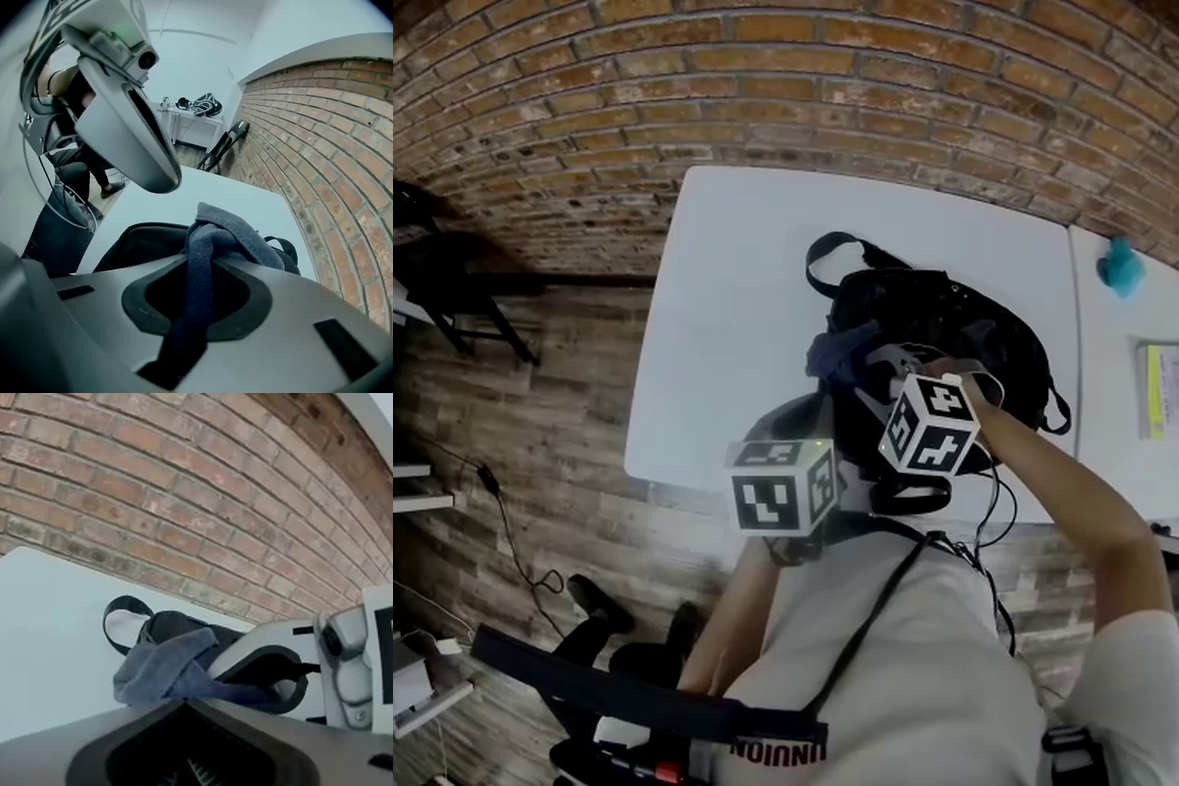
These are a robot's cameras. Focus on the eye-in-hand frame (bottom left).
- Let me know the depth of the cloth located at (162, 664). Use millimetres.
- about 147 millimetres
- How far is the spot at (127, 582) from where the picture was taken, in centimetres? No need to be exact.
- about 53 centimetres
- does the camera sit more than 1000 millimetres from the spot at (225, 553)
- no
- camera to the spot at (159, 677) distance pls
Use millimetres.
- about 141 millimetres
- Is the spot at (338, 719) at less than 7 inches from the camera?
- yes
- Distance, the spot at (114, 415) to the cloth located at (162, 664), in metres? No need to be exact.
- about 0.50 metres
